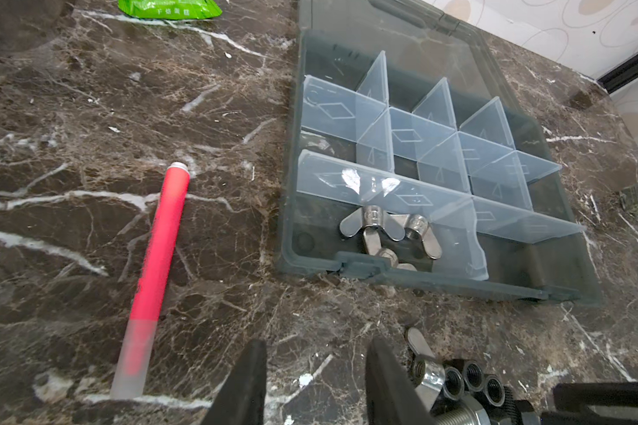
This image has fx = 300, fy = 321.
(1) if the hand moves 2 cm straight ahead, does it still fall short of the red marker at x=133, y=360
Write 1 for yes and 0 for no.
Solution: 1
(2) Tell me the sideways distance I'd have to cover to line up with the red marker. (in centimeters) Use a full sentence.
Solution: The lateral shift required before the jaws line up with the red marker is 9.8 cm to the left.
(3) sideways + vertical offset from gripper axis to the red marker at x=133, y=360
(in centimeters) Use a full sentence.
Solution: The gripper should go 9.8 cm to the left and 6.3 cm down.
